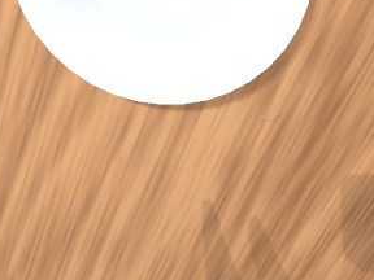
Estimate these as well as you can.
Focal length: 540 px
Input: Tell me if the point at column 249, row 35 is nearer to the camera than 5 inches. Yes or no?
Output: No
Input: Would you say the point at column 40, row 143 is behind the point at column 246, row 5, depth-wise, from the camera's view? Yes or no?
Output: Yes
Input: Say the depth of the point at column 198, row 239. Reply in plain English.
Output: Measured from the camera, the point at column 198, row 239 is 14 inches away.
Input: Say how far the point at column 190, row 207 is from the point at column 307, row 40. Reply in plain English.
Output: The distance from the point at column 190, row 207 to the point at column 307, row 40 is 5 inches.
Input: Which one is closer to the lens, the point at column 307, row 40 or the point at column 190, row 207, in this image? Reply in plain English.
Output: Checking the point at column 307, row 40 against the point at column 190, row 207, the one with less depth is the point at column 307, row 40.
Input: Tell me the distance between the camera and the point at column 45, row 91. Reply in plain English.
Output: The distance from the camera to the point at column 45, row 91 is 12 inches.
